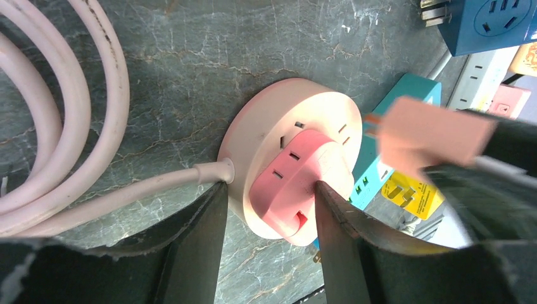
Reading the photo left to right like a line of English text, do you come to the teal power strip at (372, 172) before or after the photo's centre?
after
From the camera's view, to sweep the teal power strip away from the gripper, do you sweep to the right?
yes
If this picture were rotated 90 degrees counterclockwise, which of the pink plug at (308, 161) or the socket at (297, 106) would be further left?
the socket
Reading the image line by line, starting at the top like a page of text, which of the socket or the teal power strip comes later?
the teal power strip
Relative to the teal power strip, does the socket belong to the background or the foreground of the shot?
the foreground
